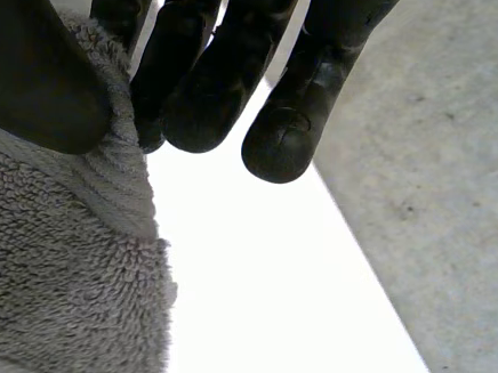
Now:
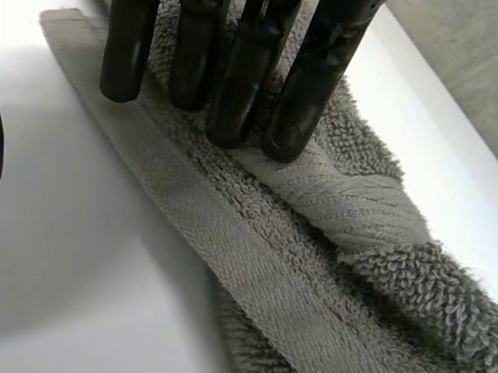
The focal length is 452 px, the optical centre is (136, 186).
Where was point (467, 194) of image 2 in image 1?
[273, 209]
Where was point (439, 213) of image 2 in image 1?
[234, 232]
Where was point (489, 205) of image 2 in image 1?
[294, 217]
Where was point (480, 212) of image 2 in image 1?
[282, 225]
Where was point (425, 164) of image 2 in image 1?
[232, 186]
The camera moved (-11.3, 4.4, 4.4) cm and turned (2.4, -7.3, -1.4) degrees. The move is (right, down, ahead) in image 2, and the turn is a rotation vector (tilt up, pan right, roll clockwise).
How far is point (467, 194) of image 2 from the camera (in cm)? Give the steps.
In image 1: (273, 209)
Lens distortion: too large to triangulate
Depth by eye ≈ 45.1 cm
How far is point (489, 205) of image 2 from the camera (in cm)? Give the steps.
In image 1: (294, 217)
Lens distortion: too large to triangulate
Depth by eye ≈ 46.4 cm
